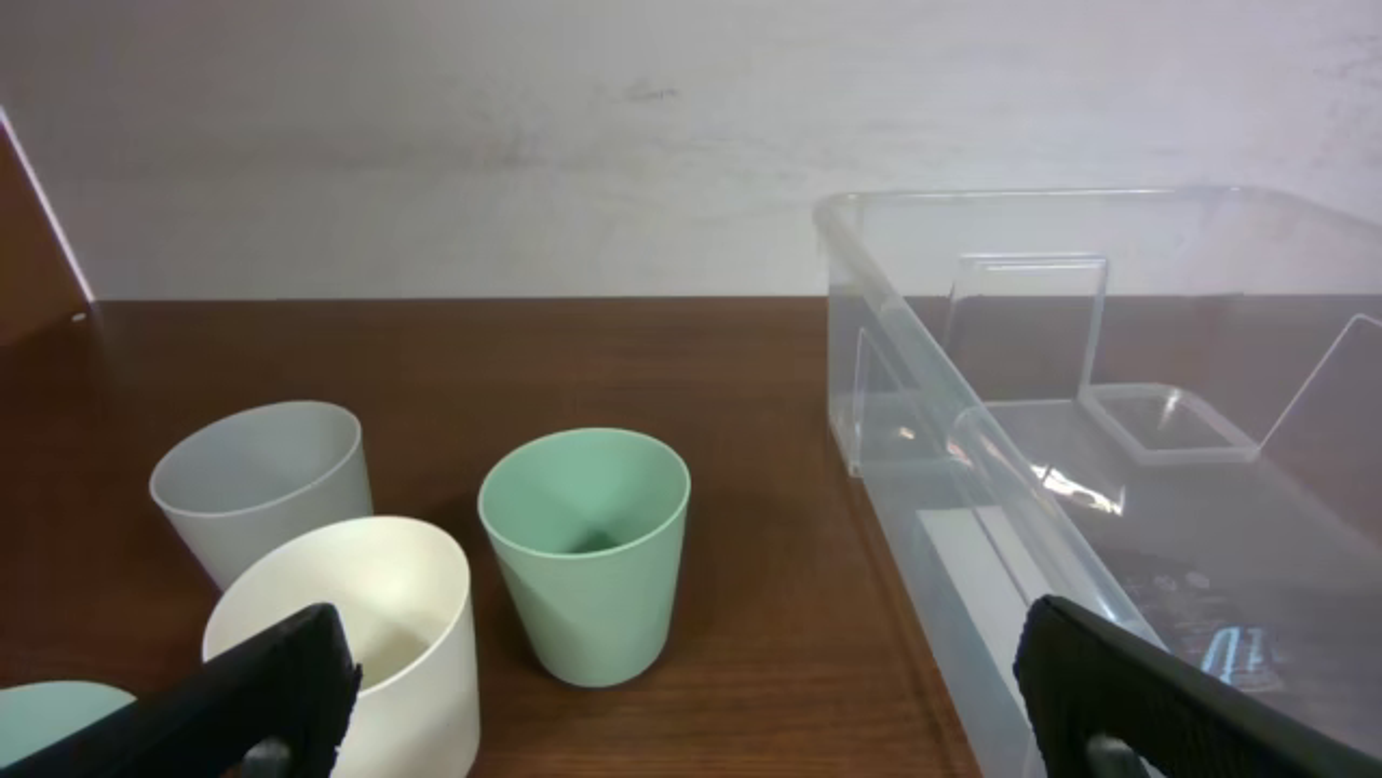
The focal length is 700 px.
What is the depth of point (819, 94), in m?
0.546
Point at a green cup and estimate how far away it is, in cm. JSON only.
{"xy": [584, 495], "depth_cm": 30.4}
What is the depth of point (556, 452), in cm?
29.1
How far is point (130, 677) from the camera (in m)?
0.291
